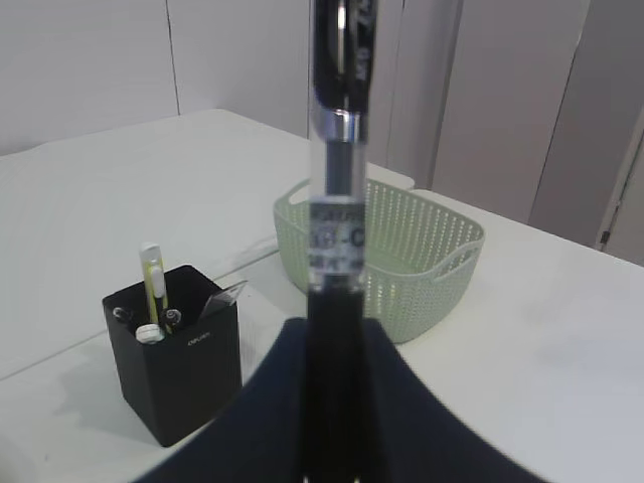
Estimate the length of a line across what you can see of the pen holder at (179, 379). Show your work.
Actual span ≈ 9.7 cm
Edges: (116, 369), (237, 342)
Span in the image = √((237 − 116)² + (369 − 342)²) = 124 px
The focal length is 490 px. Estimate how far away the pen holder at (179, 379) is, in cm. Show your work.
Depth = focal length × actual span / span in the image = 490 × 9.7 / 124 = 38.3 cm
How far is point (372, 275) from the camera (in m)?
0.434
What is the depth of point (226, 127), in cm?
106.3
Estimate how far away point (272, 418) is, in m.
0.077
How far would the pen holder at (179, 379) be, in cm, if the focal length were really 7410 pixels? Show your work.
Depth = focal length × actual span / span in the image = 7410 × 9.7 / 124 = 579.7 cm
